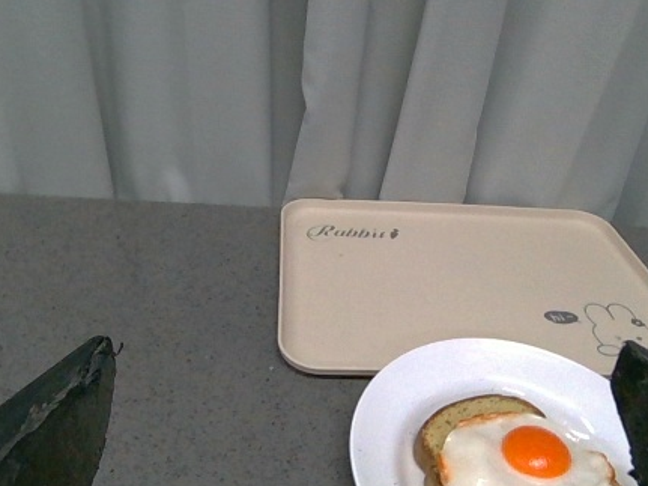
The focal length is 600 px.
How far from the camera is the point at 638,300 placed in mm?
604

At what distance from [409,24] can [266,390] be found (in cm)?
37.6

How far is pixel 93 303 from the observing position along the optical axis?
52.7cm

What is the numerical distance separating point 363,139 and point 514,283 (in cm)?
22.0

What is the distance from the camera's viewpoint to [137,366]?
46.5cm

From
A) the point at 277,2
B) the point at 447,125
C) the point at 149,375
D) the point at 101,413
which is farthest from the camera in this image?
the point at 447,125

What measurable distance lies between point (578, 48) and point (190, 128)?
15.98 inches

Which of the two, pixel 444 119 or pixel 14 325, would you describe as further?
pixel 444 119

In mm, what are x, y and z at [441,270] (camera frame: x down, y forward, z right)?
(28, 617, 119)

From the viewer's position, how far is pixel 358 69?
598 mm

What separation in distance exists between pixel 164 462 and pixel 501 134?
0.481 m

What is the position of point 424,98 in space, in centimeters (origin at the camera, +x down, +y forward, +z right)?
(-14.7, 61.7, 10.2)

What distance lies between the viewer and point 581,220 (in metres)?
0.722

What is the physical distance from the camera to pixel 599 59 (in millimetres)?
614

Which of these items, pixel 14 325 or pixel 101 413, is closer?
pixel 101 413

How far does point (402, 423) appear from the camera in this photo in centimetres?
41.7

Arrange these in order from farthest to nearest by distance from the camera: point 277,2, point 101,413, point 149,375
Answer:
point 277,2 > point 149,375 > point 101,413

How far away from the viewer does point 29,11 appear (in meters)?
0.568

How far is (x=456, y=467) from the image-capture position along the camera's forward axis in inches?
14.49

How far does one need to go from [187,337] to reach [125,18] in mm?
317

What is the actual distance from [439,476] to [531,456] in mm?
56

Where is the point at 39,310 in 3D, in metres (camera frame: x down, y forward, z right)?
(0.059, 0.512, -0.247)

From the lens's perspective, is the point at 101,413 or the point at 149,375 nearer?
the point at 101,413
